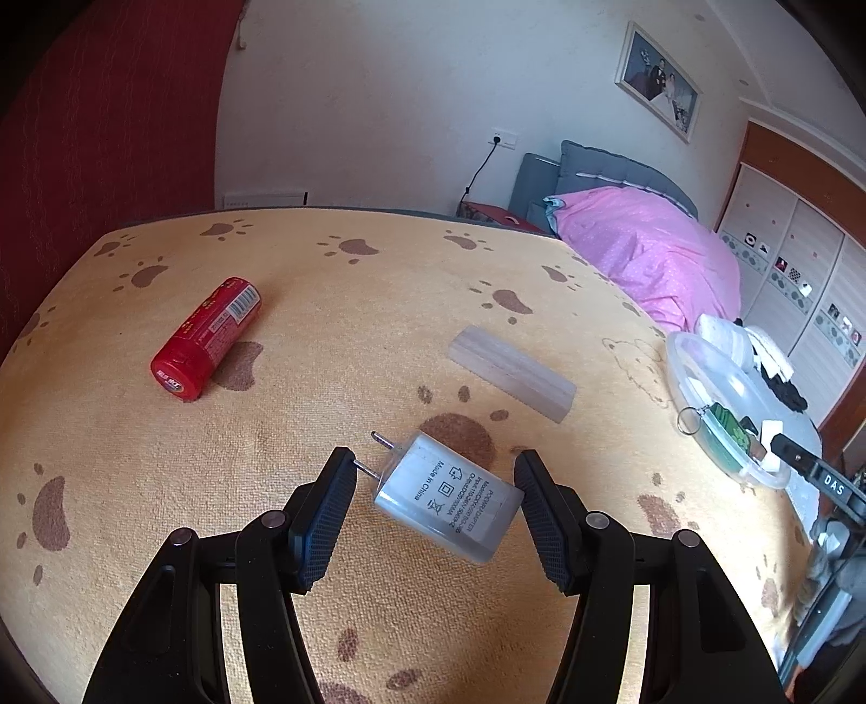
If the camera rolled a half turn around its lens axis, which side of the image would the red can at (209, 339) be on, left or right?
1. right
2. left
1. right
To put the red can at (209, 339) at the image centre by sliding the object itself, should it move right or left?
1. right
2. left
1. right
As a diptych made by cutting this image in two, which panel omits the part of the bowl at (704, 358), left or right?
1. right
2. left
2. left
